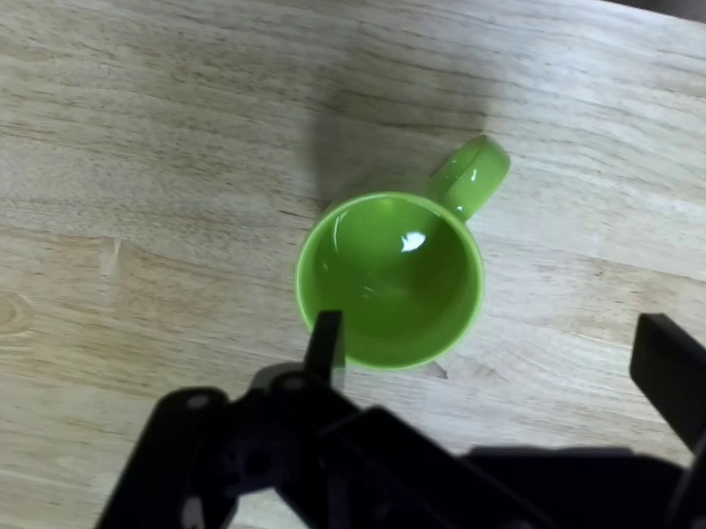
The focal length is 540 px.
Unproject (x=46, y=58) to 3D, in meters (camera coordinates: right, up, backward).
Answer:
(-0.173, 0.117, -0.321)

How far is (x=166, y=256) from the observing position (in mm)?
350

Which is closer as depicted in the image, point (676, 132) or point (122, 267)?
point (676, 132)

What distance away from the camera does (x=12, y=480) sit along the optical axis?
1.366 ft

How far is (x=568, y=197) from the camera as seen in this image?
31.4 cm

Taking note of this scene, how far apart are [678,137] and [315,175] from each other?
0.211 meters

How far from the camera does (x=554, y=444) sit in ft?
1.199

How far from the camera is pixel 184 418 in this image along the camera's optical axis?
10.4 cm

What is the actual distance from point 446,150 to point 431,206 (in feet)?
0.320

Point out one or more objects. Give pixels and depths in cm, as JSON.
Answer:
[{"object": "handle", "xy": [473, 175], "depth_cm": 24.0}]

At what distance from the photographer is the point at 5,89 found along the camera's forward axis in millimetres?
328

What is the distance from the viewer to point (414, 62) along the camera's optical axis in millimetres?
301

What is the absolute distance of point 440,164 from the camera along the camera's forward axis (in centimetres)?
31.6

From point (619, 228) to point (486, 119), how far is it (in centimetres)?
10.5

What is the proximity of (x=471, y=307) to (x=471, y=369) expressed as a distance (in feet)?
0.403

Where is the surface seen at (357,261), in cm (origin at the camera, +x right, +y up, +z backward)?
(0.3, 0.2, -32.9)

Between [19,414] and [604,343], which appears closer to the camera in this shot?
[604,343]

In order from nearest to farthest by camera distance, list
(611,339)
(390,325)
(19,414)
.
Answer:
(390,325) < (611,339) < (19,414)
